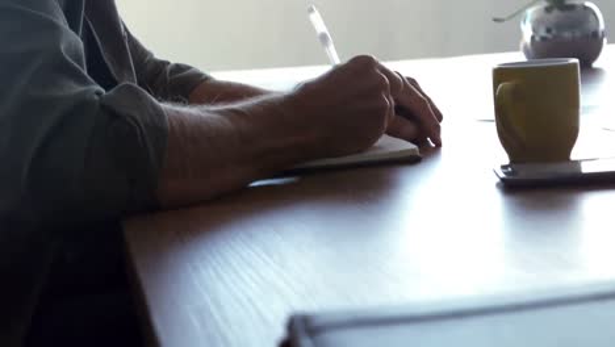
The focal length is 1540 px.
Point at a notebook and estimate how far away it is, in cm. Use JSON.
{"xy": [369, 155], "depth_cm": 147.4}
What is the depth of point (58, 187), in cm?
130.1
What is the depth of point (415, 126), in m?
1.585
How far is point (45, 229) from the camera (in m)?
1.325
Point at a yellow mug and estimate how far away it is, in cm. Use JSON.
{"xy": [538, 108], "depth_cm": 135.8}
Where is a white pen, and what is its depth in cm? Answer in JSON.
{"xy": [323, 34], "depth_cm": 198.7}
